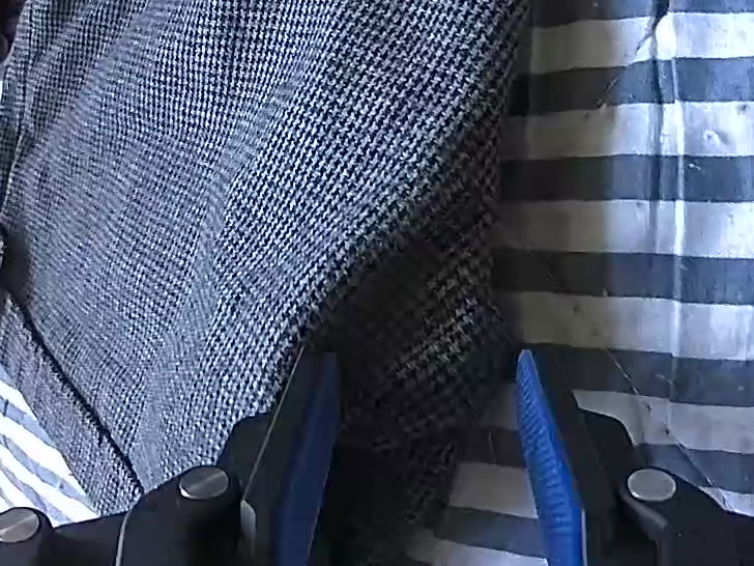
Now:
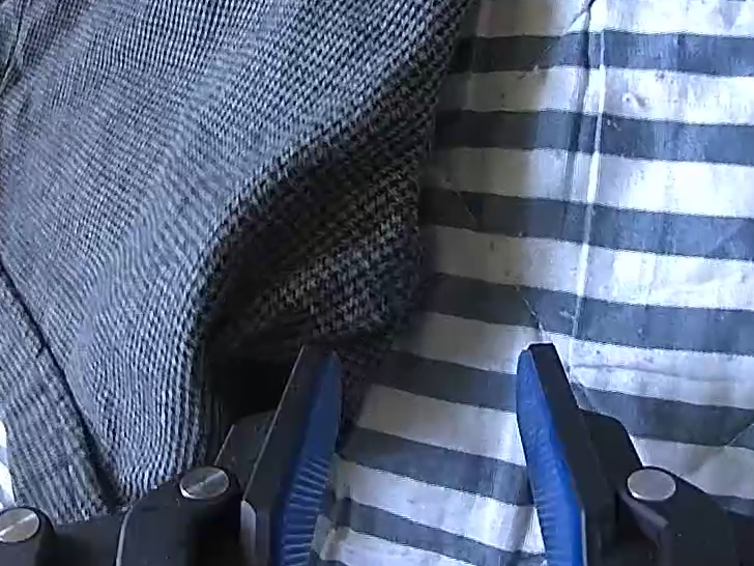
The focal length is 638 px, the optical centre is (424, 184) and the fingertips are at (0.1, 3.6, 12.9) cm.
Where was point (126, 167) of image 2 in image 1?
[161, 241]
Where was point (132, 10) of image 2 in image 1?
[141, 68]
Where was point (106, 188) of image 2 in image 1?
[142, 264]
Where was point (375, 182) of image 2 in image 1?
[443, 261]
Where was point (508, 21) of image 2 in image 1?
[563, 52]
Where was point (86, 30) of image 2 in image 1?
[95, 91]
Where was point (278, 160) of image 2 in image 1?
[329, 245]
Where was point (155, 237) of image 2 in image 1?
[207, 328]
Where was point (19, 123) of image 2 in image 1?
[40, 194]
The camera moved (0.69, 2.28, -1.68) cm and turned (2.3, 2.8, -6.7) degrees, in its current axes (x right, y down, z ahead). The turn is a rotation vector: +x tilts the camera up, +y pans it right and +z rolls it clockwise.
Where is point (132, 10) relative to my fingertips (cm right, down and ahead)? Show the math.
Same point in image 1: (141, 68)
Lens distortion: too large to triangulate
Depth ≈ 21.1 cm
Right of the camera ≈ -10.8 cm
Down from the camera ≈ -6.4 cm
From the fingertips = (right, down, depth) - fingertips = (-10.8, -6.4, 21.1) - (0.1, 3.6, 12.9) = (-10.9, -10.0, 8.2) cm
Between the fingers? no
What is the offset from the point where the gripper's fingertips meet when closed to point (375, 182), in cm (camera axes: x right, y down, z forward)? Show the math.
Same point in image 1: (443, 261)
Lens distortion: small
With the camera's turn undone = (443, 261) rotated by (-2.3, -2.8, 6.7) degrees = (401, 287)
Disparity in y = 287 - 182 = 105 px
Pixels from centre = 287 - 184 = 103 px
Depth = (focal length * move down - pixels from centre * move ahead) / disparity = (638 * 2.28 - 103 * (-1.68)) / 105 = (1454.64 - (-173.04)) / 105 = 1627.68 / 105 = 15.5 cm
Right of the camera = (x - centre x) * depth / focal length = (375 - 424) * 15.5 / 638 = -1.2 cm
Down from the camera = (y - centre y) * depth / focal length = (182 - 184) * 15.5 / 638 = 0.0 cm
From the fingertips = (right, down, depth) - fingertips = (-1.2, 0.0, 15.5) - (0.1, 3.6, 12.9) = (-1.3, -3.6, 2.6) cm
Between the fingers? no
